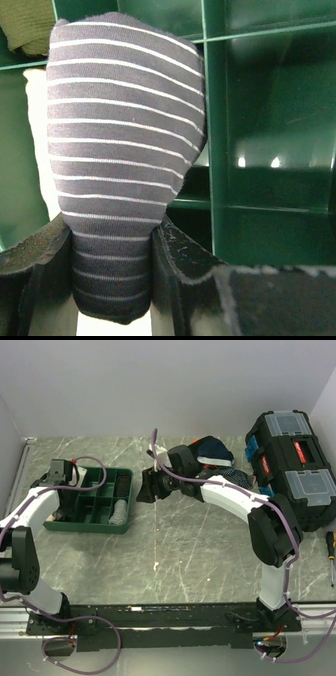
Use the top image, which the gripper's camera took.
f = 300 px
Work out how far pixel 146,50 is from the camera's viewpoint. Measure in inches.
about 3.7 in
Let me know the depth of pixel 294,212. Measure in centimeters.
about 20.0 cm
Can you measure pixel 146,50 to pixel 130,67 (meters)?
about 0.007 m
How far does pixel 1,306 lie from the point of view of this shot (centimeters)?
about 4.6 cm
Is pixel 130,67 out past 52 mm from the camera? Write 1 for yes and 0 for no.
1
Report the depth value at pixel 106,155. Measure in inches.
about 3.8 in
